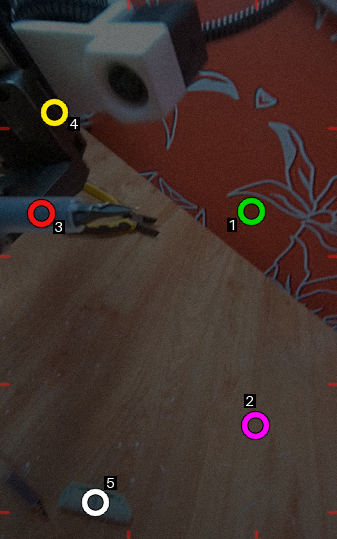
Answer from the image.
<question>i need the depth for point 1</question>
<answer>about 64.7 cm</answer>
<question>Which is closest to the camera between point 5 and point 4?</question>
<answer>point 4</answer>
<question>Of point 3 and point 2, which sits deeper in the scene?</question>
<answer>point 2</answer>
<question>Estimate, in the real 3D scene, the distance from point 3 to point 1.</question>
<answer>about 61.5 cm</answer>
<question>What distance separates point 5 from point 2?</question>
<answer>about 22.2 cm</answer>
